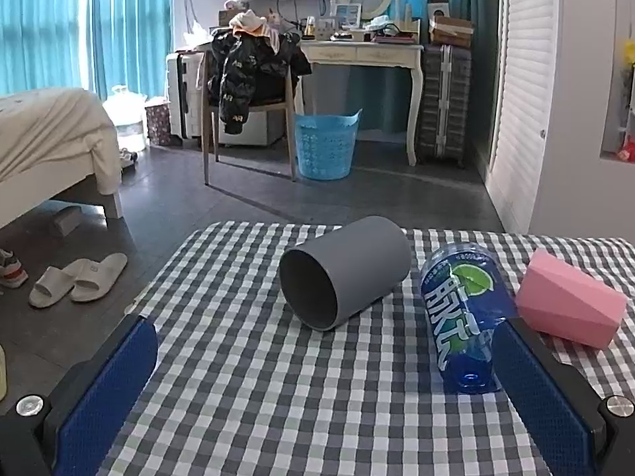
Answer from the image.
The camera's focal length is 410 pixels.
Along the viewing direction, how far away is the checkered table seen at (312, 446)? 0.218m
Does the grey cup seen at (345, 279) surpass 0.055m in width? Reply YES or NO. YES
For the grey cup seen at (345, 279) and the white wardrobe seen at (570, 49), whose distance to the camera is larger? The white wardrobe
The pink faceted cup seen at (570, 307) — depth? 0.274m
Please estimate the real-world length of the grey cup seen at (345, 279), taking its longest visible dimension. 0.118m
